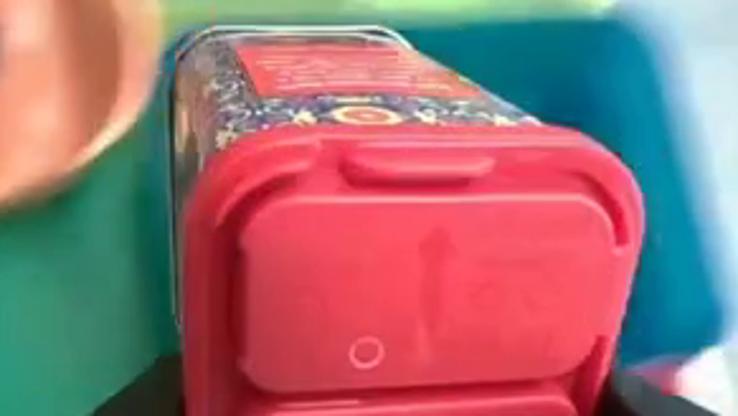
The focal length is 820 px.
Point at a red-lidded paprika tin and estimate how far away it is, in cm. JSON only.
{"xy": [407, 227], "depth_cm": 7.7}
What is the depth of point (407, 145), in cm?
7.6
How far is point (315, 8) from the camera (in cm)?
34.2
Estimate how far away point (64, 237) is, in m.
0.300
